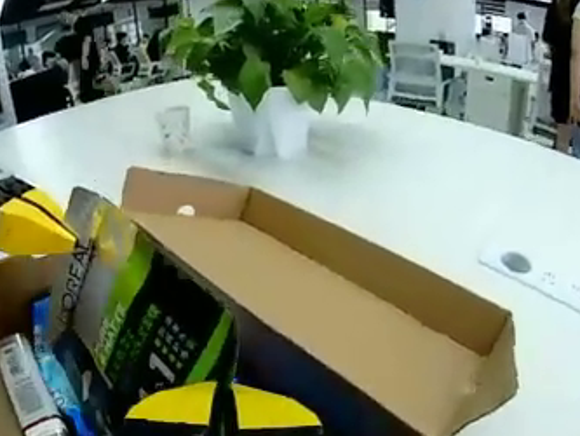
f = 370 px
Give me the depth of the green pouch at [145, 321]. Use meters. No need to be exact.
0.15
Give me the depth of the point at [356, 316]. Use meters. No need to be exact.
0.25
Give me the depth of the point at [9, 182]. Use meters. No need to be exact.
0.18
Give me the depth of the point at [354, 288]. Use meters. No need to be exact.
0.31
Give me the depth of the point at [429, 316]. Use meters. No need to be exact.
0.28
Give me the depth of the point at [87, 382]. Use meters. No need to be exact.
0.17
